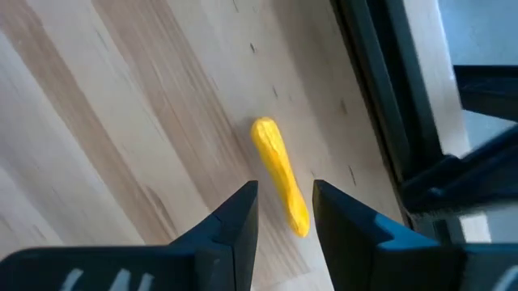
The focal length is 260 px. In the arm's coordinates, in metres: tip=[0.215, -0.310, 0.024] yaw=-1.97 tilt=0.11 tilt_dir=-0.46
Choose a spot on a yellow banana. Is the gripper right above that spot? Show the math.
Yellow banana: at (275, 162)
Spot straight below the gripper: (283, 170)
Gap right in the image: about -0.004 m
Gap up in the image: about 0.005 m
Image right, in the arm's axes = (cos(yaw), sin(yaw)) = (cos(-1.97), sin(-1.97)) = (-0.389, -0.921)
Image up, in the arm's axes = (-sin(yaw), cos(yaw)) = (0.921, -0.389)
Move = gap right * image right + gap up * image up = -0.004 * (-0.389, -0.921) + 0.005 * (0.921, -0.389) = (0.006, 0.002) m
Goal = tip + move = (0.215, -0.310) + (0.006, 0.002) = (0.221, -0.308) m
Length of the move = sqrt(0.006^2 + 0.002^2) = 0.006 m
Lined up (within 0.02 m)? 0.006 < 0.02, so yes
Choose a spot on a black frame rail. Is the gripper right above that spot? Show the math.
Black frame rail: at (380, 105)
Spot straight below the gripper: (283, 170)
Gap right in the image: about 0.040 m
Gap up in the image: about 0.034 m
Image right, in the arm's axes = (cos(yaw), sin(yaw)) = (cos(-1.97), sin(-1.97)) = (-0.389, -0.921)
Image up, in the arm's axes = (-sin(yaw), cos(yaw)) = (0.921, -0.389)
Move = gap right * image right + gap up * image up = 0.040 * (-0.389, -0.921) + 0.034 * (0.921, -0.389) = (0.016, -0.050) m
Goal = tip + move = (0.215, -0.310) + (0.016, -0.050) = (0.231, -0.360) m
Length of the move = sqrt(0.016^2 + (-0.050)^2) = 0.052 m
Lined up (within 0.02 m)? 0.052 >= 0.02, so no
